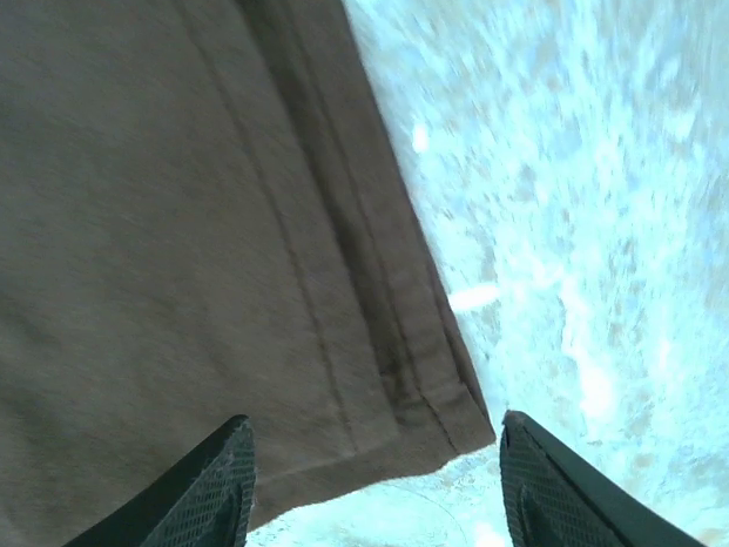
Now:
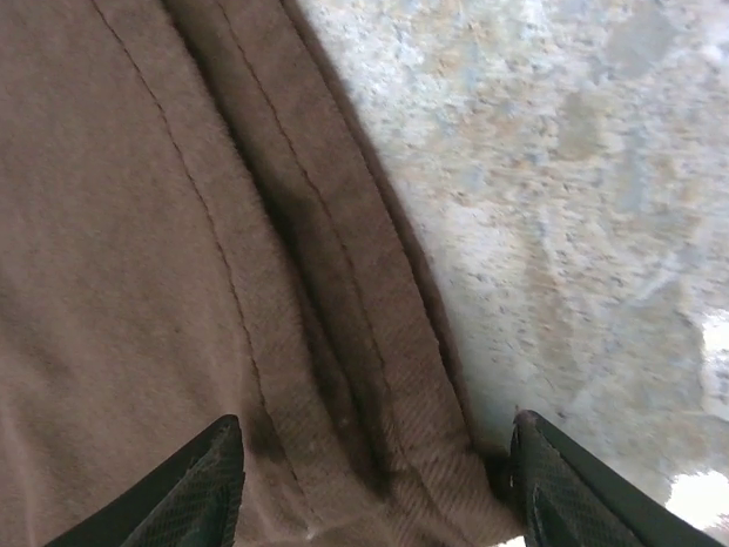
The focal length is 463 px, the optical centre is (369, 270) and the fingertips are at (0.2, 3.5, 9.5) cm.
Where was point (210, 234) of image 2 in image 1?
[282, 240]
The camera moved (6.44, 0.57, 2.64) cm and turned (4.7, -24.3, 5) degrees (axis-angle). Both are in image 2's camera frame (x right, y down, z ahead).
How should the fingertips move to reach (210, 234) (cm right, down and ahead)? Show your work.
Match in image 1: (282, 240)
Lens distortion: small
Corrected for the turn = (282, 240) rotated by (-4.7, 24.3, -5) degrees = (481, 277)
Parallax in x = 481 - 210 = 271 px
Pixels from centre = 481 - 369 = 112 px
Depth = (focal length * move right - pixels from centre * move ahead) / parallax = (463 * 6.44 - 112 * 2.64) / 271 = (2981.72 - 295.68) / 271 = 2686.04 / 271 = 9.9 cm
Right of the camera = (x - centre x) * depth / focal length = (210 - 369) * 9.9 / 463 = -3.4 cm
Down from the camera = (y - centre y) * depth / focal length = (234 - 270) * 9.9 / 463 = -0.8 cm
Offset = (right, down, depth) - fingertips = (-3.4, -0.8, 9.9) - (0.2, 3.5, 9.5) = (-3.6, -4.3, 0.4) cm
Would closing now pinch that exact spot? no
